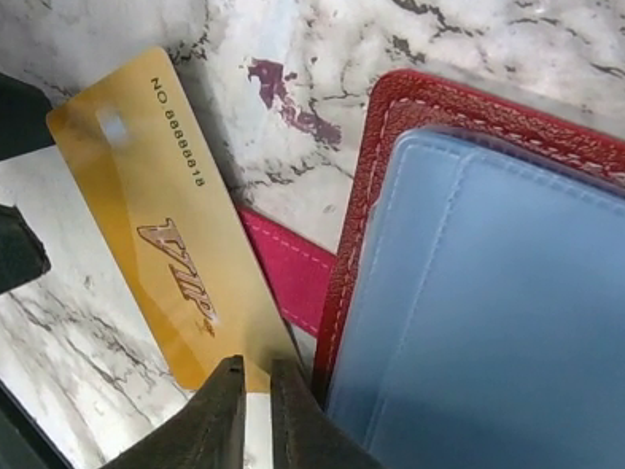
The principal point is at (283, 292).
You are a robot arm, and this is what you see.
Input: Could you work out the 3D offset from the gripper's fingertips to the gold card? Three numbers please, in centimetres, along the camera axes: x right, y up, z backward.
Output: [-3.1, 5.6, 0.2]
